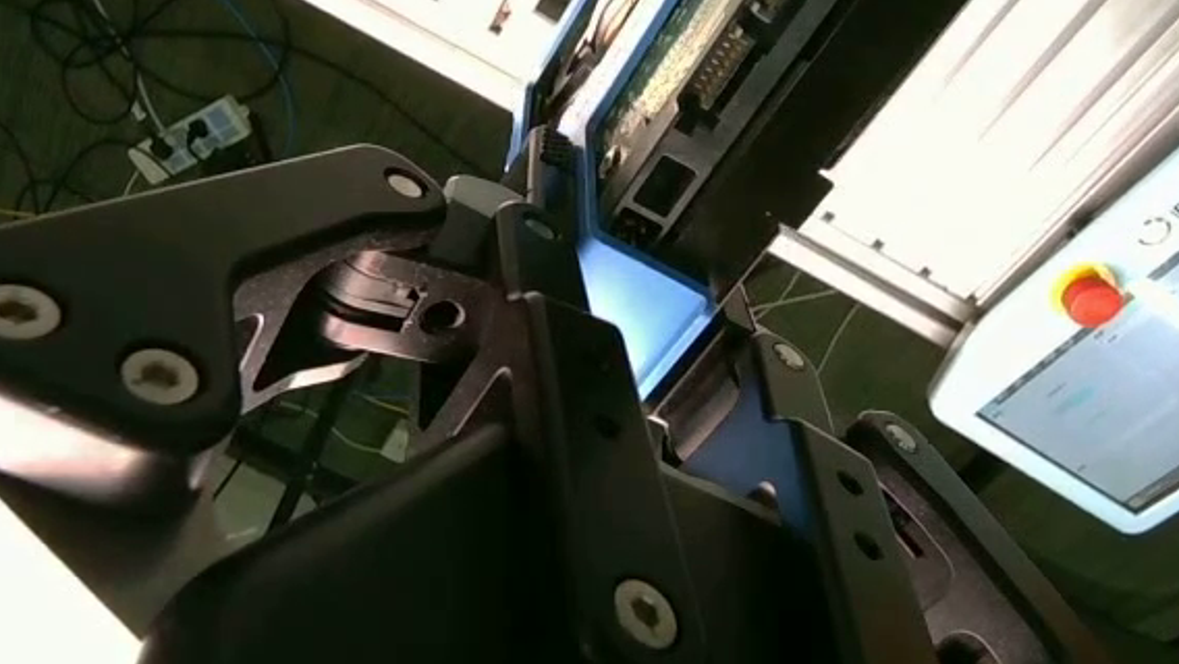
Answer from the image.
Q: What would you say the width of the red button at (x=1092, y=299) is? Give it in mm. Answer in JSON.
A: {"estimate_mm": 32}
